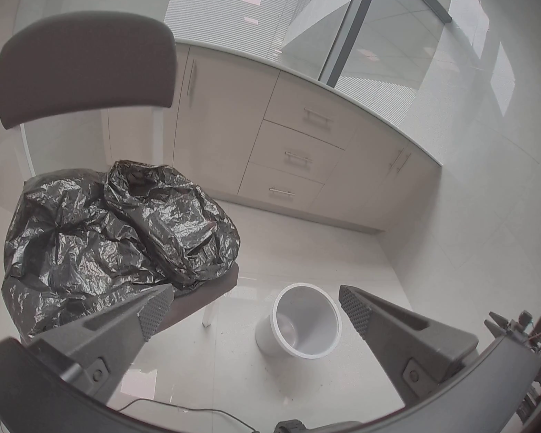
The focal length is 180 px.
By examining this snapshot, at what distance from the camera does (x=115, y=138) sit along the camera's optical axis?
65.8cm

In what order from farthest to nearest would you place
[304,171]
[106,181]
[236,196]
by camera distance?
1. [236,196]
2. [304,171]
3. [106,181]

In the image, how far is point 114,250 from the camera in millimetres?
198

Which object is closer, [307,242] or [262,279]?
[262,279]

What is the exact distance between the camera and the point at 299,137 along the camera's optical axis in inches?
31.07

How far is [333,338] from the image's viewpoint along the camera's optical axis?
0.471 metres

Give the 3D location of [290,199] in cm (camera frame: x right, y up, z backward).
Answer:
(11.7, 9.7, -105.2)

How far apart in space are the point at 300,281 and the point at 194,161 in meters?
0.807

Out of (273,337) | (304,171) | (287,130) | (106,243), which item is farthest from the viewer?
(304,171)

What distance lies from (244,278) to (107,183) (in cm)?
66.5

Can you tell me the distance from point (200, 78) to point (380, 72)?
49.33 inches

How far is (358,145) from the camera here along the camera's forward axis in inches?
32.83

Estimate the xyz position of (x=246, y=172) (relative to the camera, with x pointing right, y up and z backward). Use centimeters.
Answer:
(-12.3, 22.5, -89.7)

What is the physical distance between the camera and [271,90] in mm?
629

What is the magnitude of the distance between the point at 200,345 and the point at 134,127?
3.188ft

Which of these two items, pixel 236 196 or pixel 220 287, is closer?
pixel 220 287

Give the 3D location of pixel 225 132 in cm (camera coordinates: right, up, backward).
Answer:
(-19.9, 37.8, -73.7)

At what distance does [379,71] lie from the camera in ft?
3.077

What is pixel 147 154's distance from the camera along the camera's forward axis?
750 mm

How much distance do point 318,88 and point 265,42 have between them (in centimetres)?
60.7

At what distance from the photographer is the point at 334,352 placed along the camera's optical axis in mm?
662

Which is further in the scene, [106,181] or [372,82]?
[372,82]

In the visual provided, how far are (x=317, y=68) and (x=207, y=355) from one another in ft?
5.227
